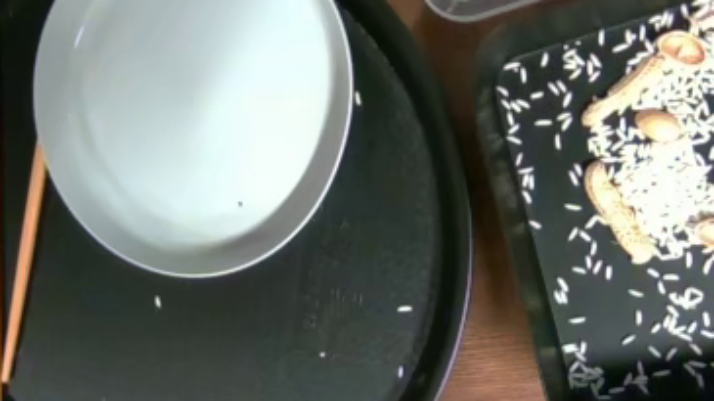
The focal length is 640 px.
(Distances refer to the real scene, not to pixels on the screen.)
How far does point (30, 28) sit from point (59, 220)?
116 mm

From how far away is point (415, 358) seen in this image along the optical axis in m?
0.321

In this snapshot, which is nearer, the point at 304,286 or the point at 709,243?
the point at 709,243

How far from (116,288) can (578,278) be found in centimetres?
25.4

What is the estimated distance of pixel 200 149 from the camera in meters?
0.343

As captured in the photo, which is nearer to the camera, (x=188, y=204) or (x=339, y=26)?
(x=339, y=26)

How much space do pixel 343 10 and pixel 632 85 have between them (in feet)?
0.452

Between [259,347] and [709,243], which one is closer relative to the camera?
[709,243]

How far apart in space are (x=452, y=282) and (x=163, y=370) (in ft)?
0.589

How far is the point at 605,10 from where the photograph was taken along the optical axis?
0.282 meters

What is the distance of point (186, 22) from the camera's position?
0.339 meters

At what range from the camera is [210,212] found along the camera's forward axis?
345 millimetres

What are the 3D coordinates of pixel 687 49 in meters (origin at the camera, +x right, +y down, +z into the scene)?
(0.141, -0.064, 0.282)

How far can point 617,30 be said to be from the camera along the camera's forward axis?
0.289 m

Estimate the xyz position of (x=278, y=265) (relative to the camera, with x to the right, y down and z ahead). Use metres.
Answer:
(-0.042, 0.035, 0.338)

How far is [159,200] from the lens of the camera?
0.353 m

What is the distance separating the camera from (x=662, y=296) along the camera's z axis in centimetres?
29.2

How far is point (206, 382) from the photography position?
1.167ft

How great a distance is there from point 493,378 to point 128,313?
8.25 inches

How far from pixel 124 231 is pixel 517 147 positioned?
215 millimetres

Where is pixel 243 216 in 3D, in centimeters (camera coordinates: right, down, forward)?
(-6.1, 0.8, 33.9)
